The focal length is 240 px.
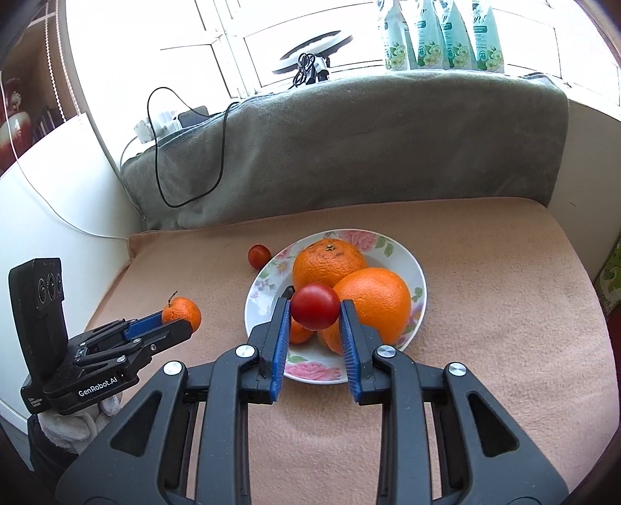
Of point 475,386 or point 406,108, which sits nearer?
point 475,386

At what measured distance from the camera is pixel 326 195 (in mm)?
329

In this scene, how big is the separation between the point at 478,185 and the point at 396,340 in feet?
0.82

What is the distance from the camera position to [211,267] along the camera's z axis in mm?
353

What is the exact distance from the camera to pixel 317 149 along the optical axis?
0.913ft

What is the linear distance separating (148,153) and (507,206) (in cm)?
62.6

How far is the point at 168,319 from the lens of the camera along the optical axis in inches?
6.55

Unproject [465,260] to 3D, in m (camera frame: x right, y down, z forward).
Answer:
(0.172, 0.016, 0.229)

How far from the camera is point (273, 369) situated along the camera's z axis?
7.3 centimetres

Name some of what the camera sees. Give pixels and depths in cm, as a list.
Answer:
- flowered plate (256, 295): 24.8 cm
- red tomato (315, 306): 11.0 cm
- stemmed tangerine (184, 309): 17.4 cm
- peach blanket (485, 303): 18.6 cm

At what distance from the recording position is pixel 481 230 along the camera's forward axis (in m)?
0.24

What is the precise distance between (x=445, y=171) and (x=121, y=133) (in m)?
0.68

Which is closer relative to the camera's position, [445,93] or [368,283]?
[368,283]

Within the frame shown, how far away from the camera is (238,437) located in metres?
0.04

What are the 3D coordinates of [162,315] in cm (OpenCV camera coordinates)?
(-13.0, 6.0, 17.0)

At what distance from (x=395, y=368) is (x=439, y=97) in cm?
27.3

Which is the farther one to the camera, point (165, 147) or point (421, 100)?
point (165, 147)

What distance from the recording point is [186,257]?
39.4cm
